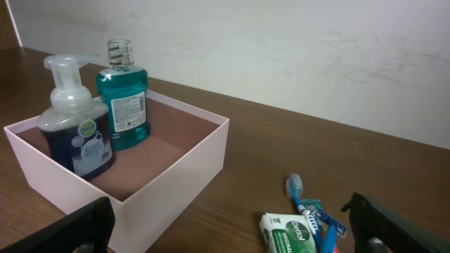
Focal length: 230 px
Figure out the distance from the fingertips to the mouthwash bottle seen at (122,80).
Answer:
Around 29.0 centimeters.
Q: lateral offset of the blue toothbrush seen at (294,185) from the end effector's fingertips.
Answer:
10.2 centimeters to the right.
How far should the end effector advance along its axis to be level with the blue toothbrush seen at (294,185)?
Answer:
Around 19.3 centimeters.
